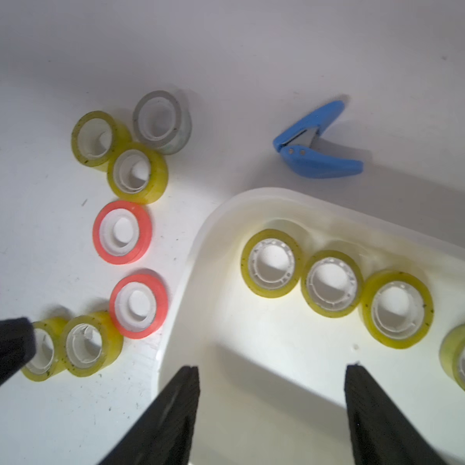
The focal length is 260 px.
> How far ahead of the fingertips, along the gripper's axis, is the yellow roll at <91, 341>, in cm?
10.6 centimeters along the approach axis.
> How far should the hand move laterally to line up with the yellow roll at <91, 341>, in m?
About 0.162 meters to the left, I think.
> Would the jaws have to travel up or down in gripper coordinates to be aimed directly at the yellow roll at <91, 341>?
Move down.
